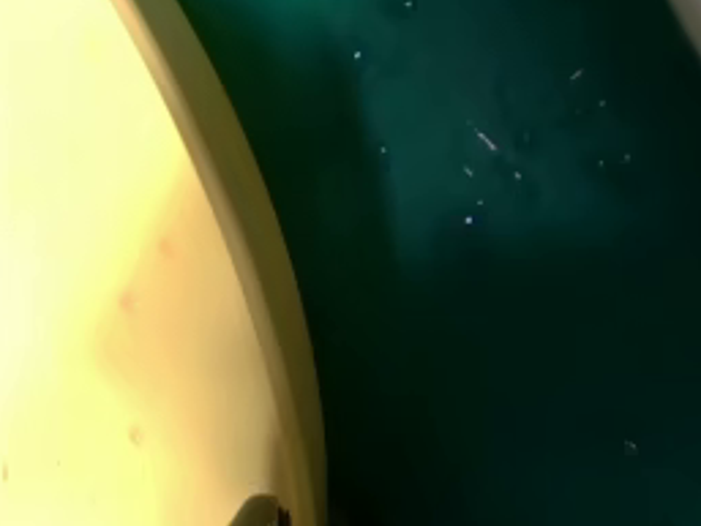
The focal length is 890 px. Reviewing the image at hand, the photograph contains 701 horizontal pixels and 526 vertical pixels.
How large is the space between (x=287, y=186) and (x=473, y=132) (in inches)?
0.77

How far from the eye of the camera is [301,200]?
8.8cm

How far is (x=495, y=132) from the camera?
0.080 metres

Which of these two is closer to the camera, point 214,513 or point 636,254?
point 636,254

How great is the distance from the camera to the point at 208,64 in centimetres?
8.7

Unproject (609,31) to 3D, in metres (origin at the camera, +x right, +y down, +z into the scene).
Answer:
(0.021, -0.019, 0.074)

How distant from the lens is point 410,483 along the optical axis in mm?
94

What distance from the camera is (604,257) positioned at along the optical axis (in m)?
0.080

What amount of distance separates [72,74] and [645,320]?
6.1 centimetres

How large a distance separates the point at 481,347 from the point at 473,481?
15 mm

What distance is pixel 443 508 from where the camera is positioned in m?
0.093

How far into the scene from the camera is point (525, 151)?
0.260 feet

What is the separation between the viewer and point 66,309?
4.00 inches

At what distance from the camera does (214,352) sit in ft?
0.312

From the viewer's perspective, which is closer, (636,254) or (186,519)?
(636,254)

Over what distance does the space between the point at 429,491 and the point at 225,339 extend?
0.087 feet

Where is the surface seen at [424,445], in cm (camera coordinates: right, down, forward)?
(0.7, 1.9, 9.2)

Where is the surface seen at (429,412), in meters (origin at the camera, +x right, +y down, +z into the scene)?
(0.008, 0.015, 0.091)

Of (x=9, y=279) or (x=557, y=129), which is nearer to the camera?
(x=557, y=129)
